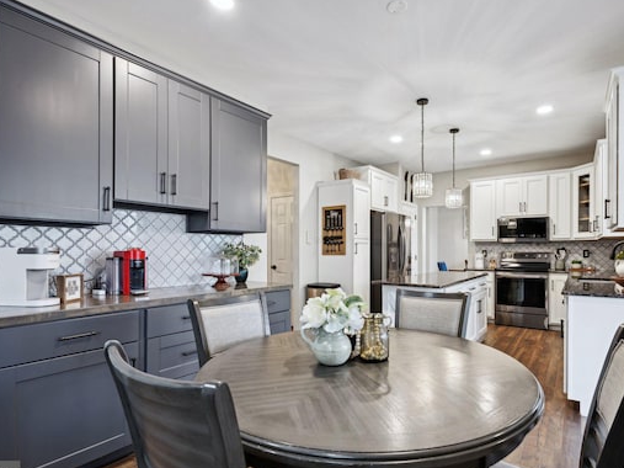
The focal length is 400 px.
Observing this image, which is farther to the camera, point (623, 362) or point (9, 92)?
point (9, 92)

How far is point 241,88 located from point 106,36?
44.9 inches

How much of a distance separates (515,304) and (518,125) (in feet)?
8.65

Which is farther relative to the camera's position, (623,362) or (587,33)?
(587,33)

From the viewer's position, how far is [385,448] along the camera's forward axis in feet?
2.79

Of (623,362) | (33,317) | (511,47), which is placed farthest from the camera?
(511,47)

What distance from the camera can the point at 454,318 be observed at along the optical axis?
1.99m

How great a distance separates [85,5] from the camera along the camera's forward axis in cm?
238

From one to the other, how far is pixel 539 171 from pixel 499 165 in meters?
0.68

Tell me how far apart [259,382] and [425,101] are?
322 centimetres

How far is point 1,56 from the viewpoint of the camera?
2.00 m

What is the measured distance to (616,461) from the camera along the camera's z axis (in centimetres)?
83

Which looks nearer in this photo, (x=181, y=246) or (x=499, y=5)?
(x=499, y=5)

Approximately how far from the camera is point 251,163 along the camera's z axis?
344 cm

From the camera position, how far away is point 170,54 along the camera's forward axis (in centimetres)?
300

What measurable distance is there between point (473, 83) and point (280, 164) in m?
2.90

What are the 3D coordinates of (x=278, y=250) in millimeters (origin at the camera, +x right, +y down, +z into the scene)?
(-448, 224, 5479)

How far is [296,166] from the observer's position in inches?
201

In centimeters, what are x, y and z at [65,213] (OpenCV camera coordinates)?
(-135, -11, 225)

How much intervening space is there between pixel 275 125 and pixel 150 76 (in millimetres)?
1985

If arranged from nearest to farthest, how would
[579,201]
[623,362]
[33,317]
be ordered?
[623,362], [33,317], [579,201]

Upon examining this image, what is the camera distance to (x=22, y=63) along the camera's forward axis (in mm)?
2077

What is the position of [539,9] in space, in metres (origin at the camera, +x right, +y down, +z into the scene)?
(1.33, -1.31, 2.24)
